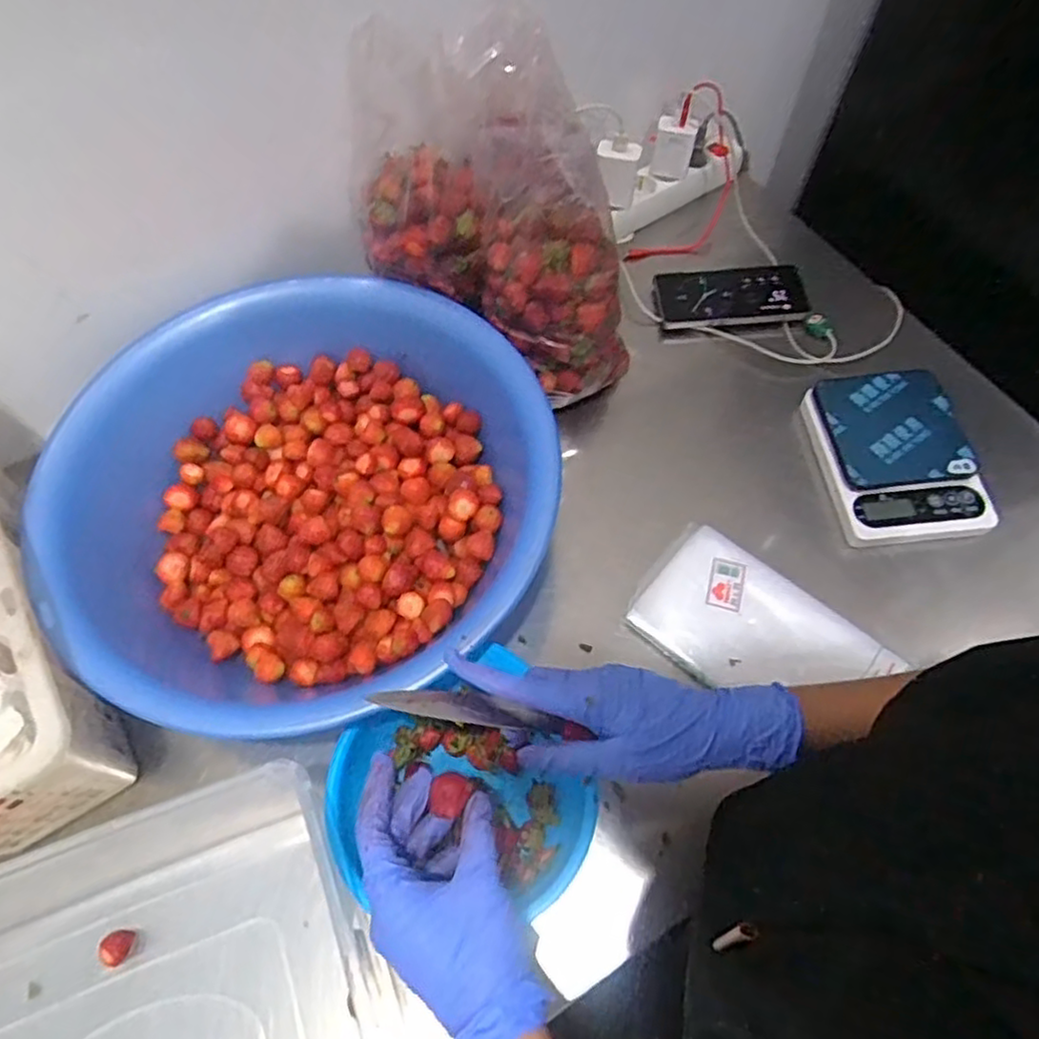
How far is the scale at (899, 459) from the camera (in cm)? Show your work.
Edges: (867, 373), (928, 540)
Real span parallel to the image plane: about 17.3 cm
Span in the image = sqrt((928 - 867)^2 + (540 - 373)^2) = 178 px
Focal length: about 690 px
Distance from the camera = focal length * real span / span in the image = 690 * 17.3 / 178 = 67.1 cm
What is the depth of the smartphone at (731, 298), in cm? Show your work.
Edges: (653, 303), (806, 292)
Real span parallel to the image plane: about 17.4 cm
Span in the image = sqrt((806 - 653)^2 + (303 - 292)^2) = 153 px
Distance from the camera = focal length * real span / span in the image = 690 * 17.4 / 153 = 78.5 cm
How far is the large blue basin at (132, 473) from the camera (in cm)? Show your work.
Edges: (24, 505), (559, 505)
Real span parallel to the image plane: about 47.9 cm
Span in the image = 559 - 24 = 535 px
Distance from the camera = focal length * real span / span in the image = 690 * 47.9 / 535 = 61.8 cm
